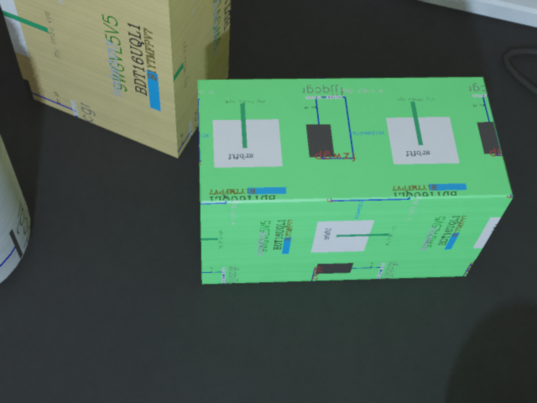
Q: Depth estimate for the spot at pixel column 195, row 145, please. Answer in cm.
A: 44.3 cm
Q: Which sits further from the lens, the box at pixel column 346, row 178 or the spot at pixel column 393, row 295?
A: the spot at pixel column 393, row 295
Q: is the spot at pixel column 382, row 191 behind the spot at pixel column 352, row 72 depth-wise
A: no
